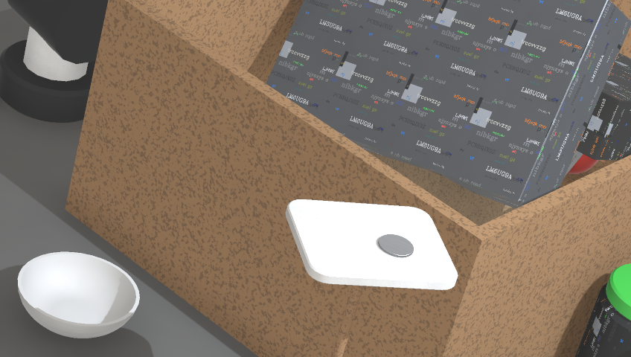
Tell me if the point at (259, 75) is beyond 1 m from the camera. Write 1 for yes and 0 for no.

1

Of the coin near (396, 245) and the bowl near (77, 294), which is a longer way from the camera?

the bowl

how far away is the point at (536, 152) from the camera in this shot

1.68 m

